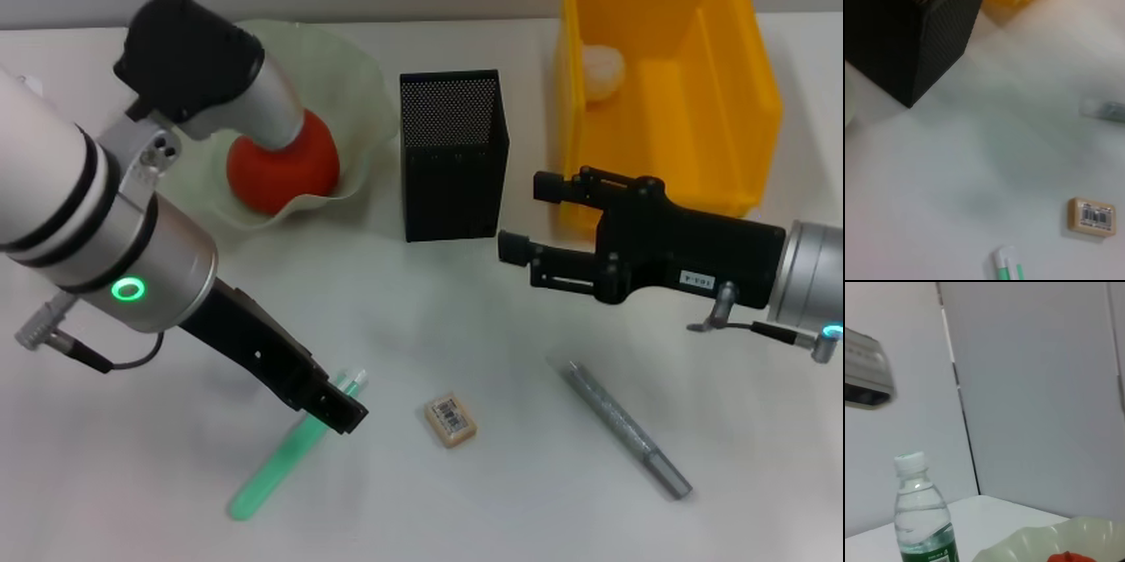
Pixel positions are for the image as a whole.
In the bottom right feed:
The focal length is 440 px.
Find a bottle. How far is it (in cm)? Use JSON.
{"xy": [925, 540], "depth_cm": 44.7}
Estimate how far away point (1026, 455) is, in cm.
76.5
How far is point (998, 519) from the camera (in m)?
0.75
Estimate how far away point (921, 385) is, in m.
0.87
